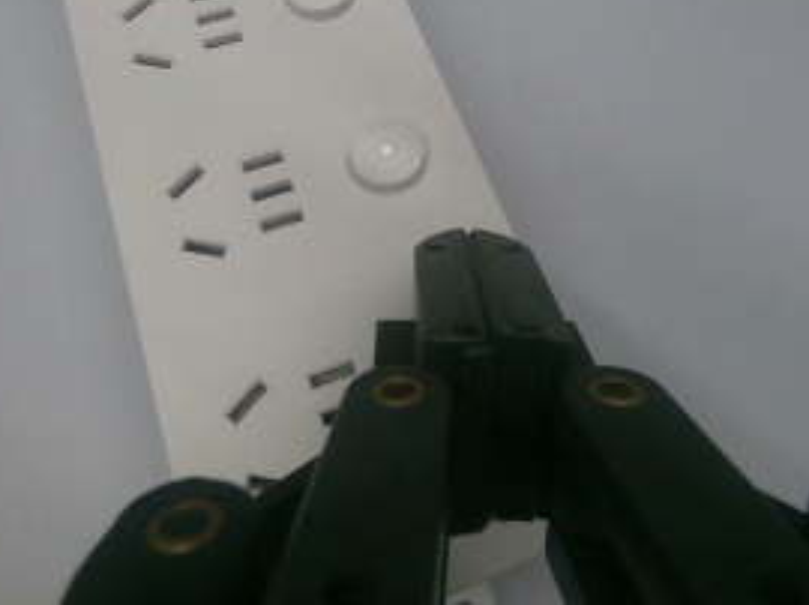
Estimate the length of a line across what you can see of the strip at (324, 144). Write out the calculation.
Actual size ≈ 6.6 cm
Edges: (109, 193), (457, 115)
Size in the image = √((457 − 109)² + (193 − 115)²) = 357 px
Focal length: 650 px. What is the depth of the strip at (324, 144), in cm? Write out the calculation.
Depth = focal length × actual size ÷ size in the image = 650 × 6.6 ÷ 357 = 12.0 cm
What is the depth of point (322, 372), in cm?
10.6
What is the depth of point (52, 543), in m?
0.123
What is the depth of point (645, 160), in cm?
16.0
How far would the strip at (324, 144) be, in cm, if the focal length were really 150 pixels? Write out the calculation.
Depth = focal length × actual size ÷ size in the image = 150 × 6.6 ÷ 357 = 2.8 cm
